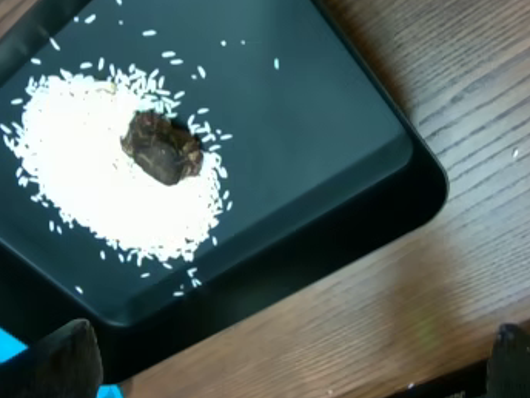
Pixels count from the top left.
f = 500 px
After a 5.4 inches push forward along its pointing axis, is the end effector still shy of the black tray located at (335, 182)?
Yes.
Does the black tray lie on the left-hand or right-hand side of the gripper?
Right.
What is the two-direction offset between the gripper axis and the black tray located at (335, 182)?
0.9 inches to the right, 2.2 inches down.
